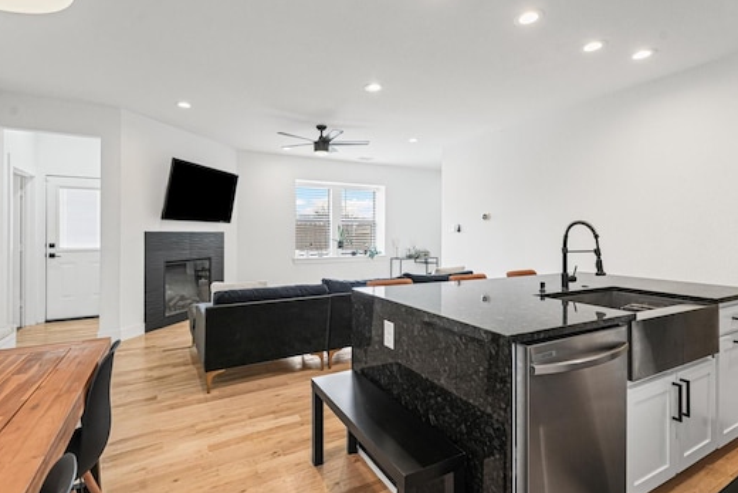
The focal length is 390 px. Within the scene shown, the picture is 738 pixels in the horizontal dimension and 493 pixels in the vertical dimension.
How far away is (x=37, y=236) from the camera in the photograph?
5.60 metres

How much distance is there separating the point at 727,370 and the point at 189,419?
10.8 feet

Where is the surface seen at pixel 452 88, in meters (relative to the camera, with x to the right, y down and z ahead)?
(0.85, -1.62, 3.97)

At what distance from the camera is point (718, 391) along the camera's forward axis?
207 centimetres

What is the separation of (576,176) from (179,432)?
15.0 feet

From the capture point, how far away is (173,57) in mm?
3243

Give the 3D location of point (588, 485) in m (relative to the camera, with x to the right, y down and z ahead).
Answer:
(0.83, 0.91, 1.50)

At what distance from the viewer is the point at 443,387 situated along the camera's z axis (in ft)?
5.19

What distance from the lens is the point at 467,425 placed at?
4.86ft

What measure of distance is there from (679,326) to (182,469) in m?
2.64

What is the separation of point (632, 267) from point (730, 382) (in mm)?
2000

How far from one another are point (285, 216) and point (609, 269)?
5.30 m

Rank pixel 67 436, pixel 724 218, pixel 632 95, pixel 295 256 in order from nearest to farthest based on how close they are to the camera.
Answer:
pixel 67 436, pixel 724 218, pixel 632 95, pixel 295 256

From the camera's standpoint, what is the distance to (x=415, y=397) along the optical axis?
70.0 inches

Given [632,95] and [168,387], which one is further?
[632,95]

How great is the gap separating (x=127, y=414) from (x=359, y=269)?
5.64 m

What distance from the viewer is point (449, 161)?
21.2 feet

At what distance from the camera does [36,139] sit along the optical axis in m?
5.60

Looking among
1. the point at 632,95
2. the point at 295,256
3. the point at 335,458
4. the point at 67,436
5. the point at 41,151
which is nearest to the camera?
the point at 67,436

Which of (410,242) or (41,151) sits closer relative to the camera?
(41,151)

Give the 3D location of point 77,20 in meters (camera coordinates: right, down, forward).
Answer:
(-2.02, -1.57, 2.66)

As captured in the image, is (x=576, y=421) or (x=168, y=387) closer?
(x=576, y=421)

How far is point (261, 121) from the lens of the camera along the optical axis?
5.13 m
